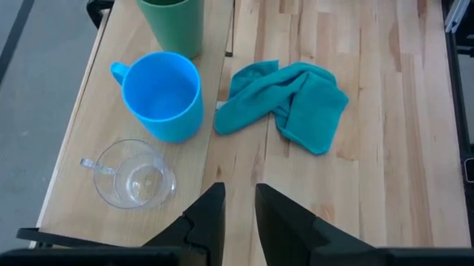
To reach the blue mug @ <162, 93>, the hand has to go left.
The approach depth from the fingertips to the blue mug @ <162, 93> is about 26 cm.
